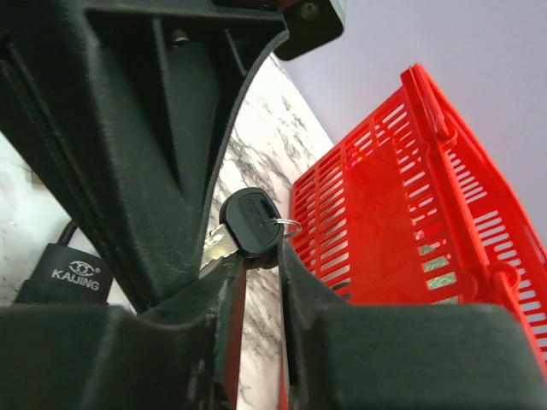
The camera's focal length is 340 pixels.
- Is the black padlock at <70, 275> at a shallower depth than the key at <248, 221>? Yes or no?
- No.
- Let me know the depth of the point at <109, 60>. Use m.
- The depth is 0.082 meters.
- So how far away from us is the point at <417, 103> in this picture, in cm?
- I'd say 35.2 centimeters.
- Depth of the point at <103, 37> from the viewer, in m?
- 0.077 meters from the camera.
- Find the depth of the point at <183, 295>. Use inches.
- I'd say 3.5 inches.
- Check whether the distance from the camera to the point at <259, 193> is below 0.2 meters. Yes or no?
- Yes.
